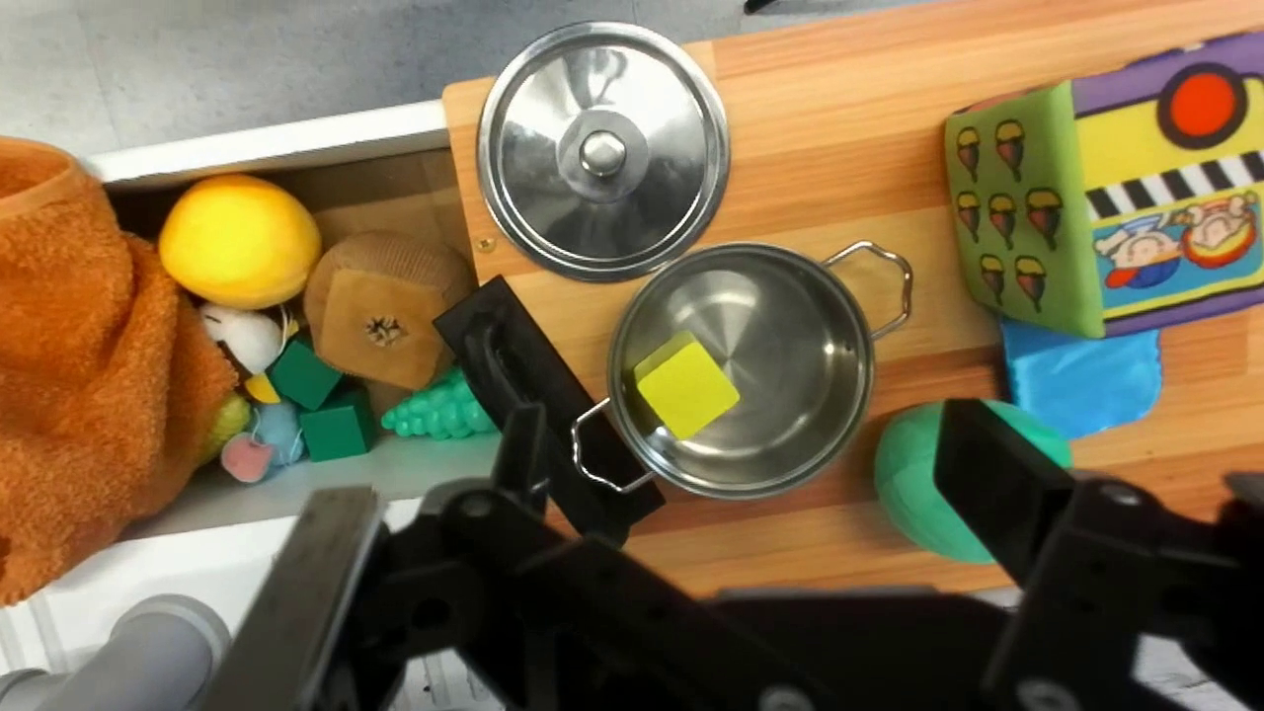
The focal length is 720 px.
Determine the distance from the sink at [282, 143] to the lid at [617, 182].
0.140 m.
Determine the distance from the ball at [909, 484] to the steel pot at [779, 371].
0.070 m.
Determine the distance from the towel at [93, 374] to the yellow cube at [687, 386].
0.252 m.
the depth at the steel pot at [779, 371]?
0.317 m.
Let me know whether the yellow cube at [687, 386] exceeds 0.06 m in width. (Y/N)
N.
